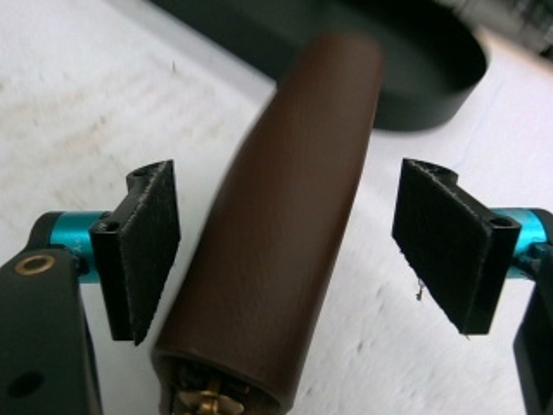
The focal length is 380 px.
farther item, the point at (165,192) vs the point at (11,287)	The point at (165,192)
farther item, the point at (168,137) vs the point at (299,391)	The point at (168,137)
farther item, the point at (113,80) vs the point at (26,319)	The point at (113,80)
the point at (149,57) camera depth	8.7 inches
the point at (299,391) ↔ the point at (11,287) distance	4.1 inches
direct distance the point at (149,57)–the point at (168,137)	2.6 inches
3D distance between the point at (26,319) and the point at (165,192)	1.9 inches
